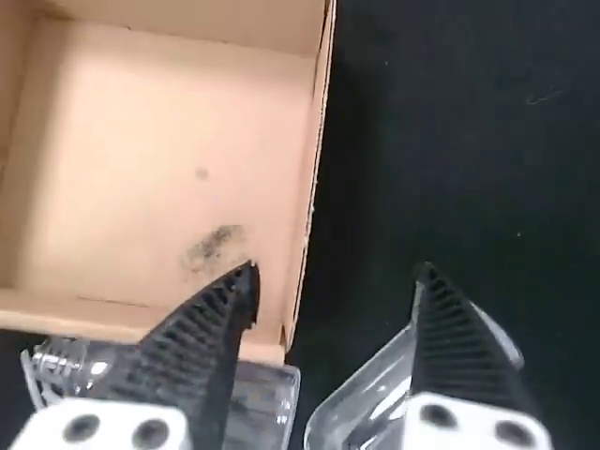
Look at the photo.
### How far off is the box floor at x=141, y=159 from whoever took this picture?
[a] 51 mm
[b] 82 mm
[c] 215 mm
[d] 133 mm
[c] 215 mm

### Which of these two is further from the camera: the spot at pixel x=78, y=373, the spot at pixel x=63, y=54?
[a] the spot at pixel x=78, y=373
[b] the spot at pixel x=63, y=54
[b] the spot at pixel x=63, y=54

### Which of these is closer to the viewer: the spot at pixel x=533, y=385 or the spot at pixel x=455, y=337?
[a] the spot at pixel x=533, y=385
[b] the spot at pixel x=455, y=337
[b] the spot at pixel x=455, y=337

